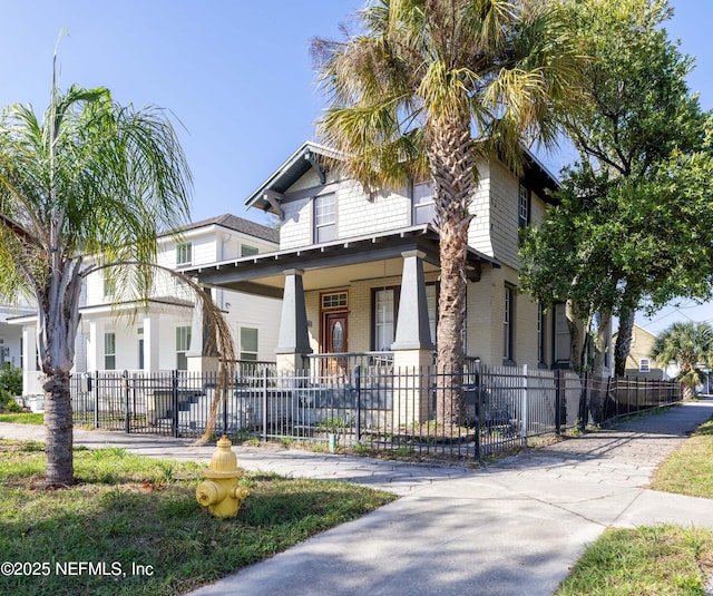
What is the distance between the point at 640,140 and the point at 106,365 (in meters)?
21.4

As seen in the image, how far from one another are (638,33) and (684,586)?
46.5 ft

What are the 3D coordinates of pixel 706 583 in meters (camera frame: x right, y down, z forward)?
(2.46, 2.00, 3.96)

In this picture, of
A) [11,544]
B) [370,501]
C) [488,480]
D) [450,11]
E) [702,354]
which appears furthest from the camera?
[702,354]

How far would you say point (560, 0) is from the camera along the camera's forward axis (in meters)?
14.5

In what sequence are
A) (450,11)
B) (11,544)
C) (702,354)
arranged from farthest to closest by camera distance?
(702,354) > (450,11) > (11,544)

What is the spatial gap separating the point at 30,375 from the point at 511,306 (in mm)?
18823

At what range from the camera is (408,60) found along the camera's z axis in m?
11.4

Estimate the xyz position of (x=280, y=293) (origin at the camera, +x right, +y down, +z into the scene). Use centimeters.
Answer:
(-240, -14, 1772)

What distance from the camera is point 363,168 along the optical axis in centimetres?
1234

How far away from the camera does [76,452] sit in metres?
9.48

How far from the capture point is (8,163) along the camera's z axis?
6254 millimetres

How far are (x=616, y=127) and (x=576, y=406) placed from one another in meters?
7.35

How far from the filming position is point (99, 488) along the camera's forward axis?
6.59 meters

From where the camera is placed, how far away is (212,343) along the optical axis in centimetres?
794

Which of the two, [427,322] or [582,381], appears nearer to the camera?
[427,322]

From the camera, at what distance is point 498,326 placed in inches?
579

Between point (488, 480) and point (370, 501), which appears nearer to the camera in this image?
point (370, 501)

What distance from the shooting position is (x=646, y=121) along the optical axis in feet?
45.2

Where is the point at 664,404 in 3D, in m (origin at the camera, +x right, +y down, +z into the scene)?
(14.34, 4.98, 26.27)

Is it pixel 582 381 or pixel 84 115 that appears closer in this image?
pixel 84 115

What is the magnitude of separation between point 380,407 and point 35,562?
8.37 meters

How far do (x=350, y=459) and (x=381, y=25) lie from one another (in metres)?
8.63
